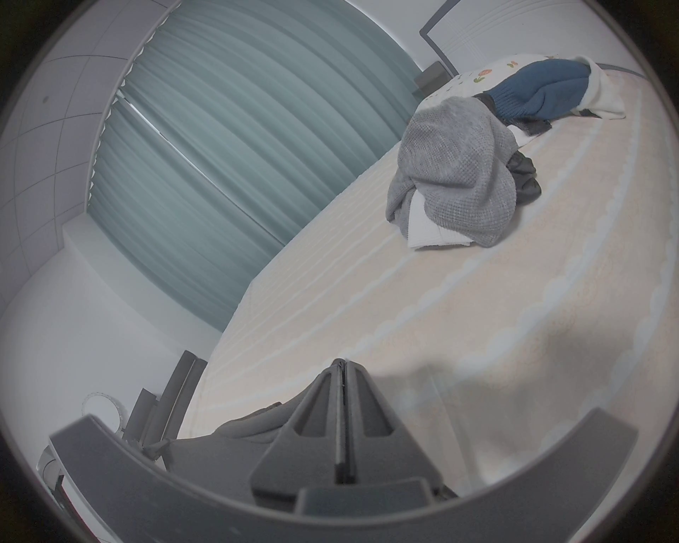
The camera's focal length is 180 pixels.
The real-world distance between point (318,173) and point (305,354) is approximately 49.1 in.
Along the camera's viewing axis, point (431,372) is 4.9 in out.
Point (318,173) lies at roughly 46.9 in from the camera.
